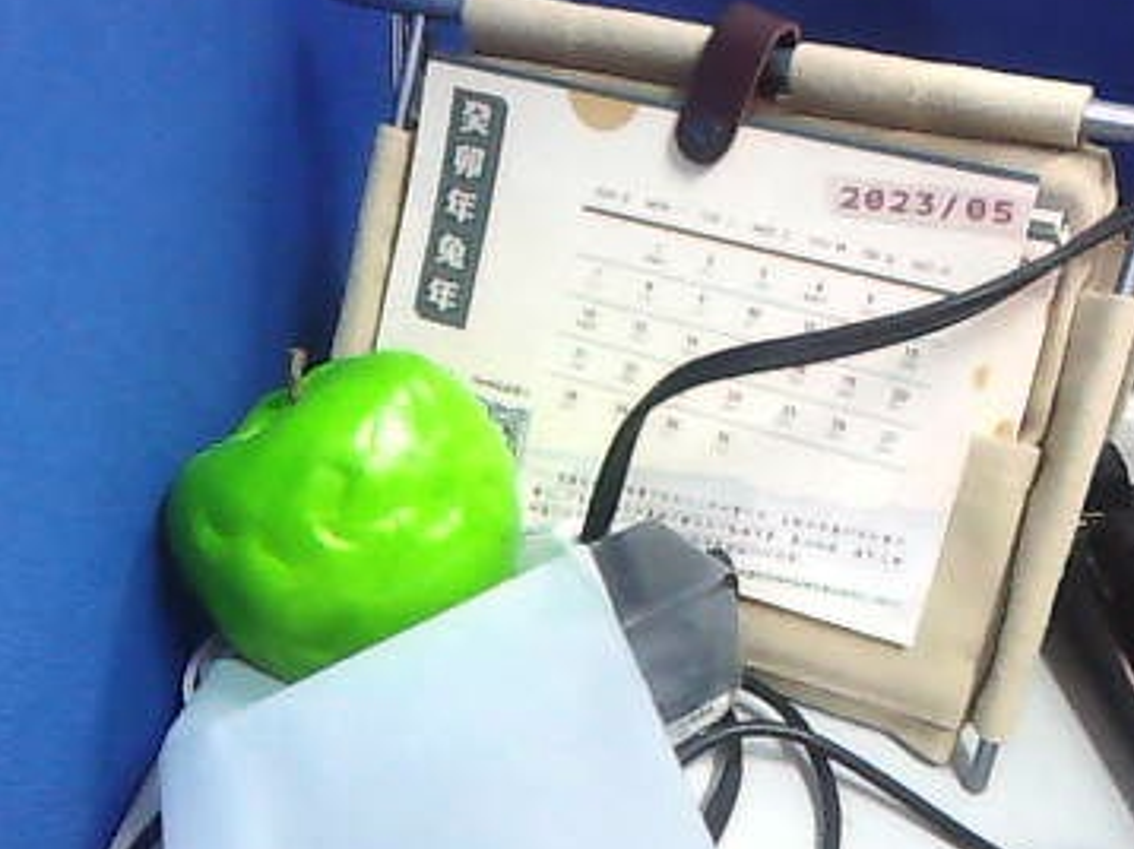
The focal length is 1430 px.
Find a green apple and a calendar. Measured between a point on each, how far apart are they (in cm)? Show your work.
Green apple: at (346, 508), depth ≈ 31.1 cm
Calendar: at (682, 270), depth ≈ 35.7 cm
Gap in the image plane ≈ 9.5 cm
Depth gap = 35.7 - 31.1 = 4.6 cm
Straight-line distance = √(gap in the image plane² + depth gap²) = √(9.5² + 4.6²) = 10.6 cm
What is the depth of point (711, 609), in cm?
32.3
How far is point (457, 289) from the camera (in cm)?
38.0
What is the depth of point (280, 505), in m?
0.311
